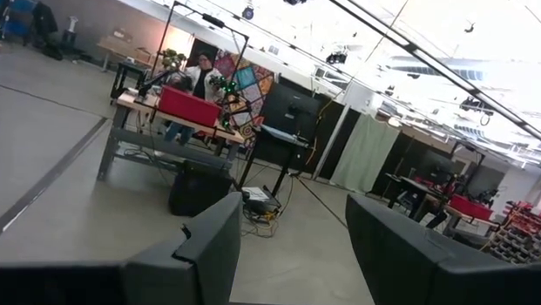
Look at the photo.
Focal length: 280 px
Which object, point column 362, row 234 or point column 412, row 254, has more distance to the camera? Point column 362, row 234.
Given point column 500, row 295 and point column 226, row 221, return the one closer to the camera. Point column 500, row 295.
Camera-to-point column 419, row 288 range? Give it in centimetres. Roughly 6.3 cm.
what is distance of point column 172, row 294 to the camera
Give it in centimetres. Roughly 4.7 cm.
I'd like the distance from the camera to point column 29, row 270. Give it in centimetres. Roughly 3.4 cm.
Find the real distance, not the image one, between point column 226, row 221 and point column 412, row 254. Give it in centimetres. Roughly 4.8 cm.
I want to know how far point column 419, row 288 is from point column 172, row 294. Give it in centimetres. Roughly 5.3 cm.
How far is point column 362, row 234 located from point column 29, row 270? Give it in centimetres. Roughly 8.2 cm.
